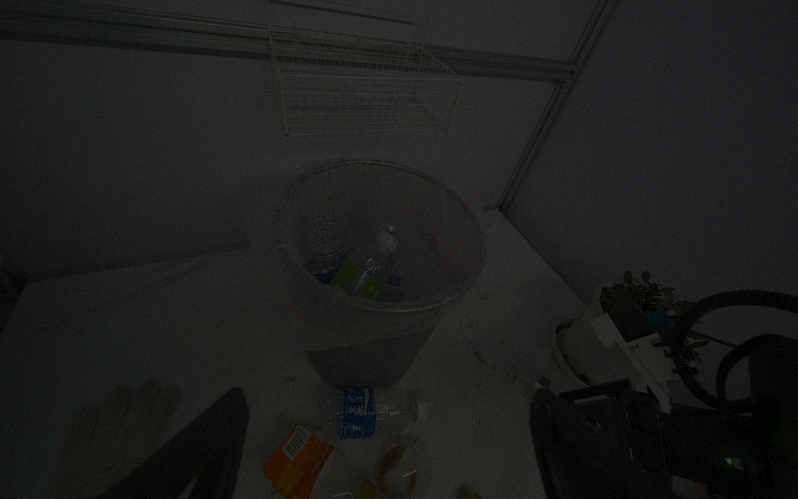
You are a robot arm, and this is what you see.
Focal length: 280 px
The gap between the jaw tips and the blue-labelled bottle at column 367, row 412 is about 352 mm.
